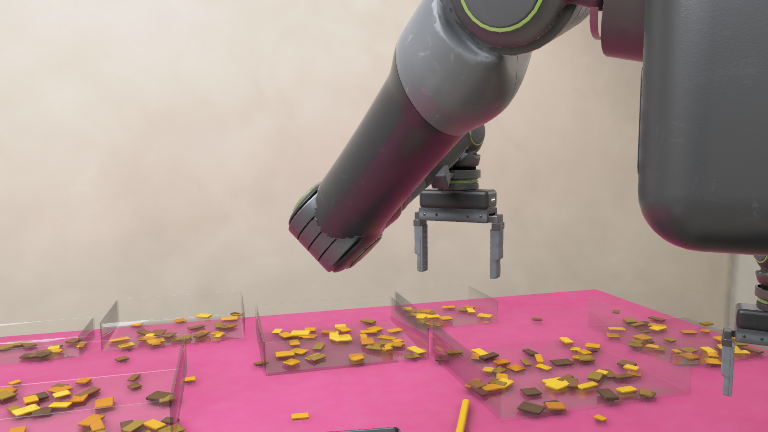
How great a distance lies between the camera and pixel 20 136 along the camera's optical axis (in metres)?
2.04

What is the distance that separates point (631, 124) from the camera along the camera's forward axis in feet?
8.97

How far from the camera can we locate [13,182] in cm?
204.4

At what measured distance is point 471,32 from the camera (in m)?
0.41

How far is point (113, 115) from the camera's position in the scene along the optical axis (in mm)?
2112

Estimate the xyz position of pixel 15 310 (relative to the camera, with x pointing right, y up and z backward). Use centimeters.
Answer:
(-136.1, -34.9, -208.7)

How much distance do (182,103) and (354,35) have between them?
2.426 feet

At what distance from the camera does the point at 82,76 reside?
6.794ft

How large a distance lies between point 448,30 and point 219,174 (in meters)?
1.95

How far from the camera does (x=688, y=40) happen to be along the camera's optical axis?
10.01 inches

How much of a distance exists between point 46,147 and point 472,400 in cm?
179.1

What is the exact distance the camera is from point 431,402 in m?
1.15

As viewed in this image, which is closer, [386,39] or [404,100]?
[404,100]

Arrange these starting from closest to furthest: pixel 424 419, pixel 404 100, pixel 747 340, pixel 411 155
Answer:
1. pixel 404 100
2. pixel 411 155
3. pixel 747 340
4. pixel 424 419

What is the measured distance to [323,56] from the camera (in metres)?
2.30

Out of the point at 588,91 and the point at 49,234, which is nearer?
the point at 49,234

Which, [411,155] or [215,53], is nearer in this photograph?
[411,155]

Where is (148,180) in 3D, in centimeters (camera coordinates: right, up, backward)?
(-90.3, 13.6, -216.7)

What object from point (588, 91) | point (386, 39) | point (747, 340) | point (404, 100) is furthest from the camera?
point (588, 91)

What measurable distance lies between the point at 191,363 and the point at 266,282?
96.0 centimetres

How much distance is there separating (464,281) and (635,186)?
995 mm

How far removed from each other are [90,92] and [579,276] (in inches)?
88.98

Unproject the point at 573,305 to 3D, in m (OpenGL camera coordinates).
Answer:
(0.631, -0.298, -1.882)
